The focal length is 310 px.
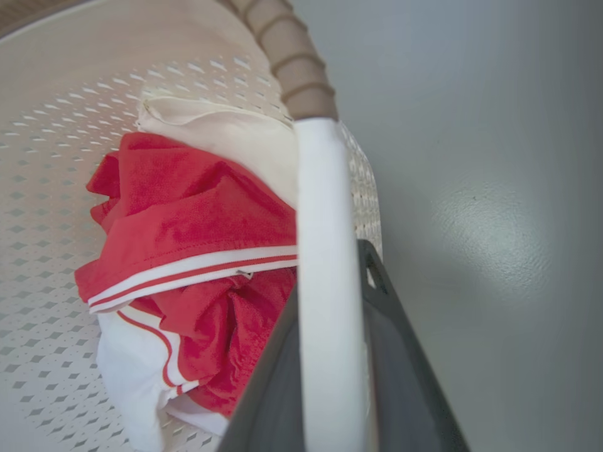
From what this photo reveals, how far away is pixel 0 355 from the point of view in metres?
0.215

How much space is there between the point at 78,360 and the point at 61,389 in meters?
0.022

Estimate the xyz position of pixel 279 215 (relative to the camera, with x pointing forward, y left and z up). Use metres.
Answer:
(0.184, 0.013, 0.006)

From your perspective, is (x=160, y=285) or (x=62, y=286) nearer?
(x=160, y=285)

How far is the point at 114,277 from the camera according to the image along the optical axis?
0.174 meters

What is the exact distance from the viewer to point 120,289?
173 millimetres

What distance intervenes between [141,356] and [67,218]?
0.127m

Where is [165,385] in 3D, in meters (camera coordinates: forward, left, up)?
(0.190, 0.082, -0.097)

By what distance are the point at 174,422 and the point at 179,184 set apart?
15.0 centimetres

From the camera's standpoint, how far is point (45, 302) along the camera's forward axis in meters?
0.239

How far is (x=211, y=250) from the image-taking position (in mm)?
167

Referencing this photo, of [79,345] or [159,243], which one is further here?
[79,345]

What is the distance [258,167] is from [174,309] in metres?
0.092

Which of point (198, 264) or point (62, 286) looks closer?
point (198, 264)

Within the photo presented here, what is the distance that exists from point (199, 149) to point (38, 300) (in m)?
0.172

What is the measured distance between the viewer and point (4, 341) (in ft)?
0.716

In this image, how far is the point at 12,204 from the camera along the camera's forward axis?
8.47 inches

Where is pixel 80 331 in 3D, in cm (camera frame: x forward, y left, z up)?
(24.5, 16.9, -8.1)

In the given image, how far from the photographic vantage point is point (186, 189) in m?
0.187

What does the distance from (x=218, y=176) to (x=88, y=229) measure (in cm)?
13.3

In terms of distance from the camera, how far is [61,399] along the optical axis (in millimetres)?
218
